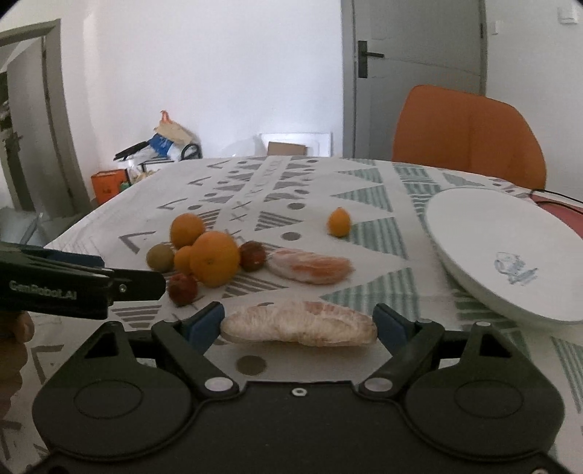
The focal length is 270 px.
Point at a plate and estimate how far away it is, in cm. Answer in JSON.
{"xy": [474, 233], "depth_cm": 23.9}
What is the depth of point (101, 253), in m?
0.252
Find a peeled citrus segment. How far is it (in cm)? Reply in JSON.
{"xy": [299, 327], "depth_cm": 12.7}
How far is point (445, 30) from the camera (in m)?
1.049
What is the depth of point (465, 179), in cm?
39.0
